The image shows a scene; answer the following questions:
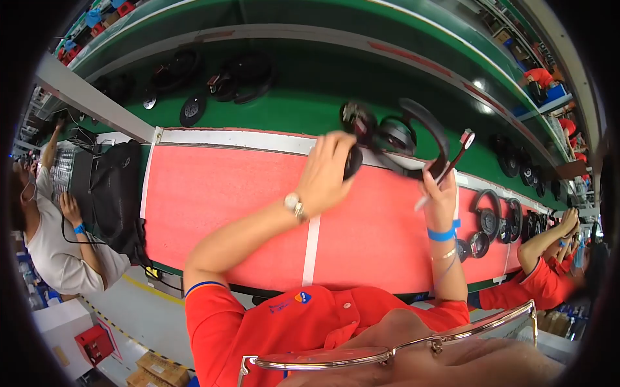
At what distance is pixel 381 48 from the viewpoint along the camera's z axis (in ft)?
1.415

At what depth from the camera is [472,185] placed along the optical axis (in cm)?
41.8

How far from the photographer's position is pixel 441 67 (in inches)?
17.32

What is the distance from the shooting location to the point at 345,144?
291 millimetres

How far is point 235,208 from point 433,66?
676 millimetres

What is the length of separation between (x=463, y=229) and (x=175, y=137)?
0.748 metres

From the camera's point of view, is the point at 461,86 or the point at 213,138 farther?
the point at 461,86

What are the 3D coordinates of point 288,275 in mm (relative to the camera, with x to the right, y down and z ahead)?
(-41, 156, 356)

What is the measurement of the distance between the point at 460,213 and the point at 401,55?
18.49 inches

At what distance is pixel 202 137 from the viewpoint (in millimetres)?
380

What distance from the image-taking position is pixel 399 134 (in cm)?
26.5

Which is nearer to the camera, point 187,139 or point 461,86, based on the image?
point 187,139

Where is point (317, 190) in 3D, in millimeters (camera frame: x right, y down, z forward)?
(11, -4, 296)

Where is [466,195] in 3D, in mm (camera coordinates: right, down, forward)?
(415, 3, 409)

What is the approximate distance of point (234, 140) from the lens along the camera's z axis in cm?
38.4

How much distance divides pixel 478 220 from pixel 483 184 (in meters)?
0.111

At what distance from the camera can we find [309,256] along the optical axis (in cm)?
36.5

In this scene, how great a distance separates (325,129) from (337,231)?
259mm

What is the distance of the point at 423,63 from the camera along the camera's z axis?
429mm

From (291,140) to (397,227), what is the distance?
11.20 inches
